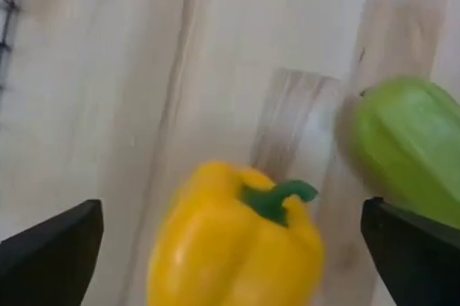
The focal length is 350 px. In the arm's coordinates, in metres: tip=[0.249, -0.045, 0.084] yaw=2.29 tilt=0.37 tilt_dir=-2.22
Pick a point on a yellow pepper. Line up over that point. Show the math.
Yellow pepper: pixel (236, 259)
Going straight down, the gripper lands at: (234, 201)
Gap right in the picture ≈ 0.001 m
Gap up in the picture ≈ -0.023 m
Picture right, in the arm's axes = (cos(yaw), sin(yaw)) = (cos(2.29), sin(2.29)) = (-0.659, 0.752)
Picture up, in the arm's axes = (-sin(yaw), cos(yaw)) = (-0.752, -0.659)
Move = gap right * picture right + gap up * picture up = 0.001 * (-0.659, 0.752) + (-0.023) * (-0.752, -0.659) = (0.017, 0.016) m
New position = tip + move = (0.249, -0.045) + (0.017, 0.016) = (0.266, -0.029) m
Length of the move = sqrt(0.017^2 + 0.016^2) = 0.023 m
Lined up before the move (within 0.02 m)? 0.023 >= 0.02, so no
